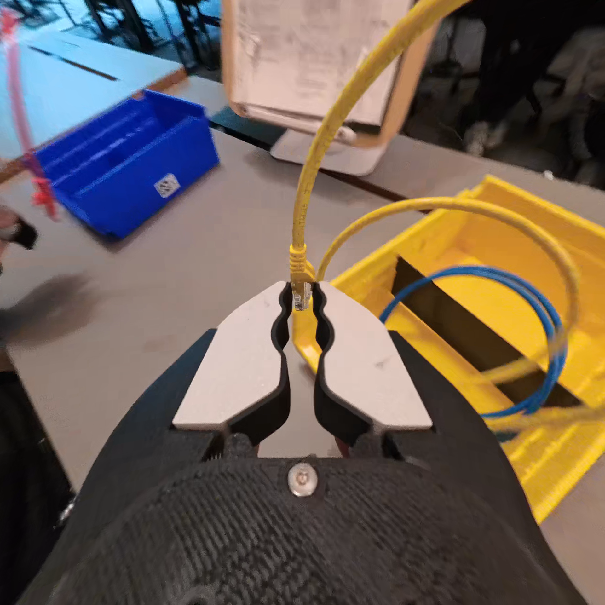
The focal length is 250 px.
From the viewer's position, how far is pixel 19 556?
28.1 centimetres

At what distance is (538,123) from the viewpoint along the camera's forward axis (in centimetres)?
157.7

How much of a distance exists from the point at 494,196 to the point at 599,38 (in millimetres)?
2679

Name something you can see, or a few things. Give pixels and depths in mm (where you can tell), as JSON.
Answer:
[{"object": "yellow plug", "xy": [300, 291], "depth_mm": 136}, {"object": "yellow bin", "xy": [491, 262]}]

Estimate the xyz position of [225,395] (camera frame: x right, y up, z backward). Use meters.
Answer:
(-0.022, -0.026, -0.071)

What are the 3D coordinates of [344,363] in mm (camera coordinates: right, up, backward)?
(13, -19, -81)

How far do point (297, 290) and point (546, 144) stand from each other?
7.124 feet

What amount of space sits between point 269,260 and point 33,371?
0.376 meters

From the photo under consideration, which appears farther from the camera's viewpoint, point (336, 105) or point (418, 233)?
point (418, 233)

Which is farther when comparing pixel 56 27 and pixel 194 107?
pixel 56 27

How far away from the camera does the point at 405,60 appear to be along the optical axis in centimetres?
31.2

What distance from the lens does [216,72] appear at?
8.593 ft

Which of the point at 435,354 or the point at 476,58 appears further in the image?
the point at 476,58

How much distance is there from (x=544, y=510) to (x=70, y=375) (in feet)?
1.682

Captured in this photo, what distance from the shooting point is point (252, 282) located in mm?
392

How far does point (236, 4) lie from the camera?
391mm

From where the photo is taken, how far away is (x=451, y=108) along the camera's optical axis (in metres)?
1.803

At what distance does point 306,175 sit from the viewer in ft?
0.314
